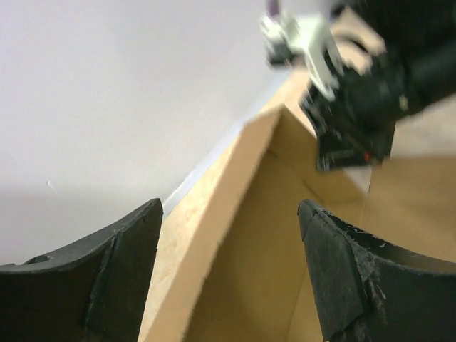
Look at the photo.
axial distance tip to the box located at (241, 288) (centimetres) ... 1.9
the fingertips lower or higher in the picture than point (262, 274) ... higher
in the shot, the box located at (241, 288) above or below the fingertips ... below
